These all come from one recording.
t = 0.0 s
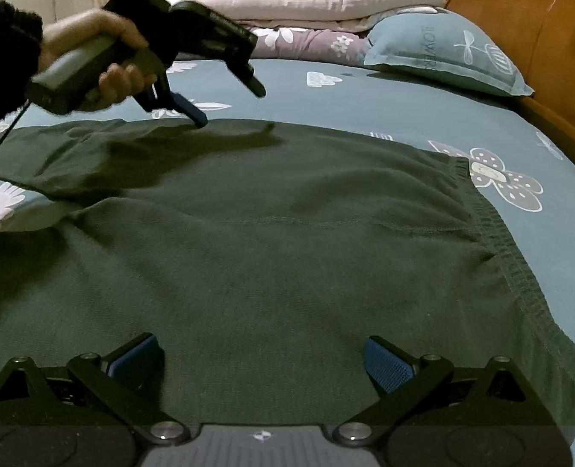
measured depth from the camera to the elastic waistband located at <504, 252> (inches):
7.2
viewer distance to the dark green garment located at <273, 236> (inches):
7.5
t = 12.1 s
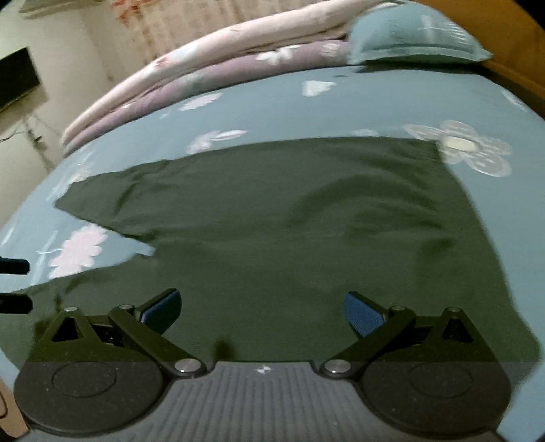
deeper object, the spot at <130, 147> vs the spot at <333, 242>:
spot at <130, 147>
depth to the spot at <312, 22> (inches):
22.8
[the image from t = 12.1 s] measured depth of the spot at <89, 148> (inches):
35.5
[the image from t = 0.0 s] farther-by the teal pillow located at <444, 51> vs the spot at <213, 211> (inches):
14.8
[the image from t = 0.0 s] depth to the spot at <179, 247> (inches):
7.0
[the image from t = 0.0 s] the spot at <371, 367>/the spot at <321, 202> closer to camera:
spot at <371, 367>
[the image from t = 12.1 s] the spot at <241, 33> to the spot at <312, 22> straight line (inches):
9.3
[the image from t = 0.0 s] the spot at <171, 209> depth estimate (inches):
7.9
